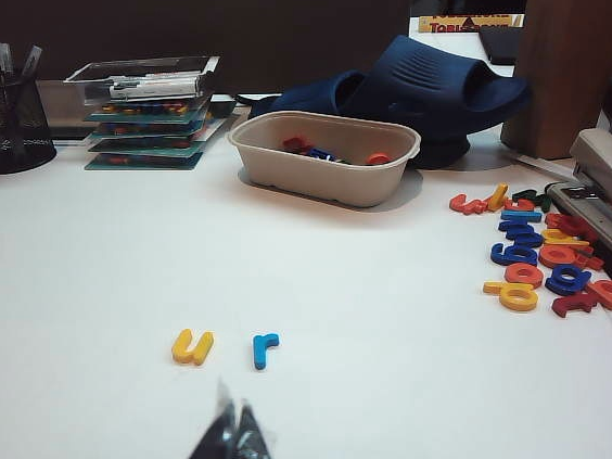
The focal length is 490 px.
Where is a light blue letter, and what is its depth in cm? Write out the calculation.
Position in the image: (260, 348)
Edge pixels: (265, 335), (265, 366)
Span in pixels = 366 - 335 = 31 px
Actual span ~ 2.0 cm
Distance = focal length * actual span / span in pixels = 490 * 2.0 / 31 = 31.6 cm
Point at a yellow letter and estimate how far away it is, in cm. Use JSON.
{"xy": [191, 347], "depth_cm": 31.6}
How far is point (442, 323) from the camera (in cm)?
32.3
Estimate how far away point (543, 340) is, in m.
0.307
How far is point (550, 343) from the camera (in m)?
0.304
